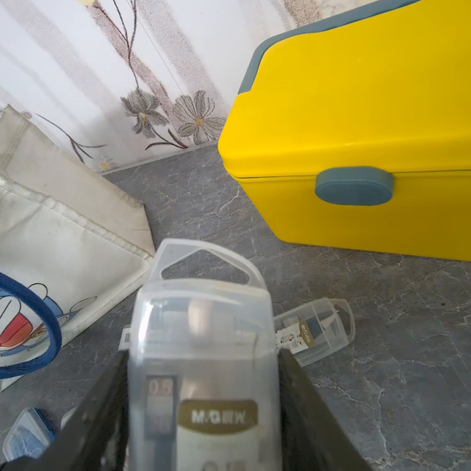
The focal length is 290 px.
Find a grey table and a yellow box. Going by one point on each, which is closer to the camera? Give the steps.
Grey table: pixel (427, 357), depth ≈ 22.3 cm
Yellow box: pixel (405, 134), depth ≈ 16.5 cm
Depths: 16.5 < 22.3
Closer to the camera: yellow box
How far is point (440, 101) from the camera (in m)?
0.16
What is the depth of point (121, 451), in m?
0.06
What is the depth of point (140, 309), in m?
0.09
